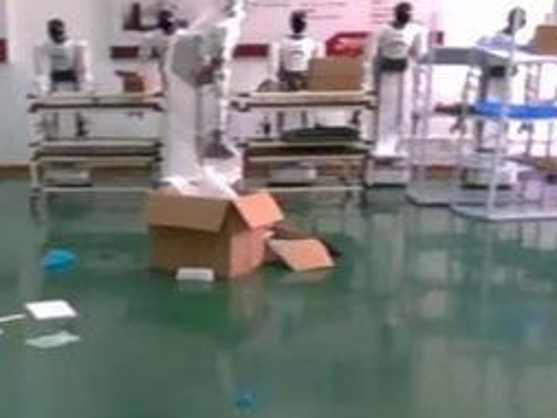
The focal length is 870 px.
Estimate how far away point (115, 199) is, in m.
6.73
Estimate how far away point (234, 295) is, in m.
4.36
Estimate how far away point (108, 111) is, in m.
6.81
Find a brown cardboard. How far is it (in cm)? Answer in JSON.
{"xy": [216, 234], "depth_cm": 430.1}
